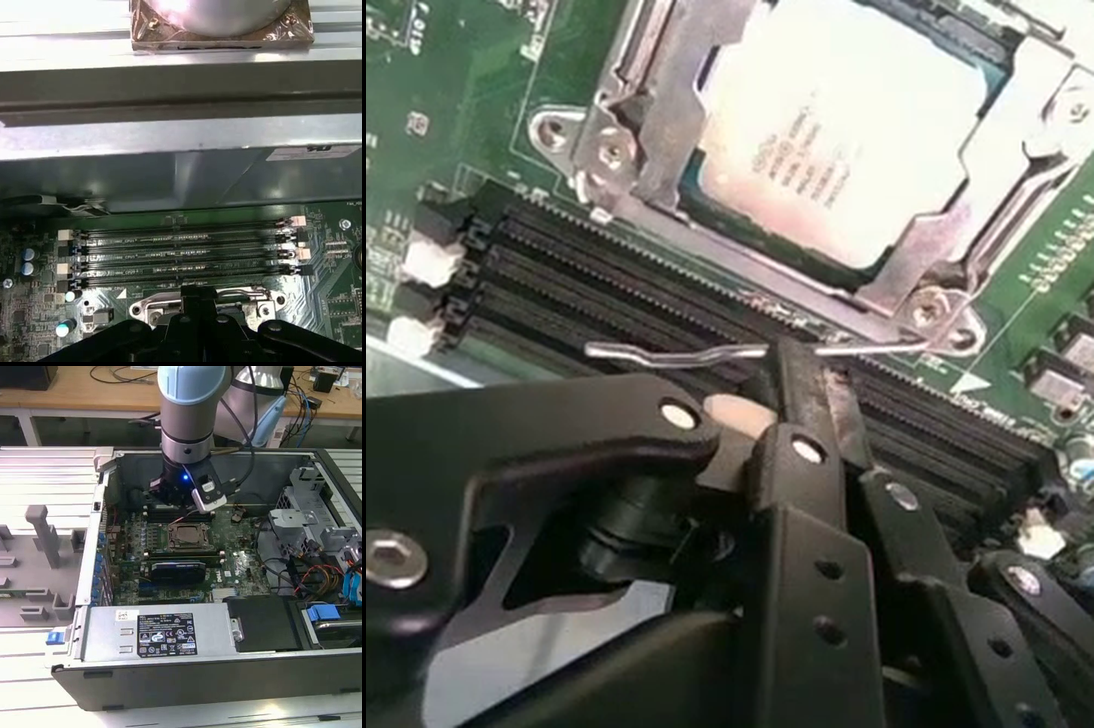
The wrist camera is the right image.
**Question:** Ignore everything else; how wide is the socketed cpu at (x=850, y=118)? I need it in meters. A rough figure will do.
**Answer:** That'd be about 0.05 m.

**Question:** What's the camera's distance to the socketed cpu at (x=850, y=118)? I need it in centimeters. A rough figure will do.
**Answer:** Around 15 cm.

